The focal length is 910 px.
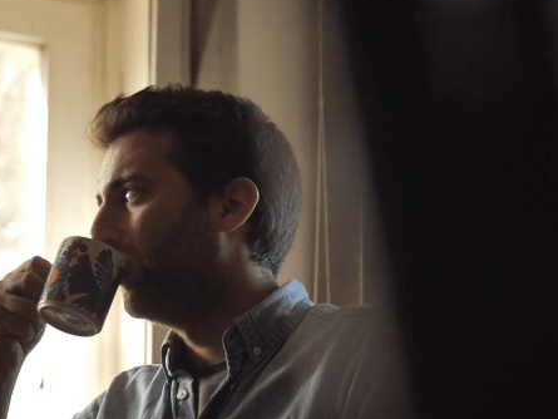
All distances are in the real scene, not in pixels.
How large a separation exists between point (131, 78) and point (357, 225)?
1.97ft

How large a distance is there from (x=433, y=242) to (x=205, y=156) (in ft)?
1.55

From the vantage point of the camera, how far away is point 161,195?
1.35 m

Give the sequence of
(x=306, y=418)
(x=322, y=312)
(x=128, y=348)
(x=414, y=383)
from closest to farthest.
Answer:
(x=414, y=383)
(x=306, y=418)
(x=322, y=312)
(x=128, y=348)

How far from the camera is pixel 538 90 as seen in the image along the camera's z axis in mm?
1050

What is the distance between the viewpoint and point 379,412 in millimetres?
1053

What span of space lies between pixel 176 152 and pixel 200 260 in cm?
18

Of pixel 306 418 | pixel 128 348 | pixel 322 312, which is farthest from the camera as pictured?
pixel 128 348

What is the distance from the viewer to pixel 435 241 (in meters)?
1.05

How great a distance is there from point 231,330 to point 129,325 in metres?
0.64

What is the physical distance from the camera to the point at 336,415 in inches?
44.0

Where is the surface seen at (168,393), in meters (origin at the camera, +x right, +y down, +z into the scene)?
(-0.16, 0.27, 1.34)

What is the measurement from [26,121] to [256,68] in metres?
0.52

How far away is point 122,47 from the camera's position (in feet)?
6.52

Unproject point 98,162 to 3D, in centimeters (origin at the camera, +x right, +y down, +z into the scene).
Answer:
(-40, -10, 197)

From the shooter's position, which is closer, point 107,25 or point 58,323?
point 58,323

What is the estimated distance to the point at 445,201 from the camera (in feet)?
3.98

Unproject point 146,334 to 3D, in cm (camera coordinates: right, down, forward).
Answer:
(-26, 25, 178)

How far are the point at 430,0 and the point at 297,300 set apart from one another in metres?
0.62

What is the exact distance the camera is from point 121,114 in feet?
4.81

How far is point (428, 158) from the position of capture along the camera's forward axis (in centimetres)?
144
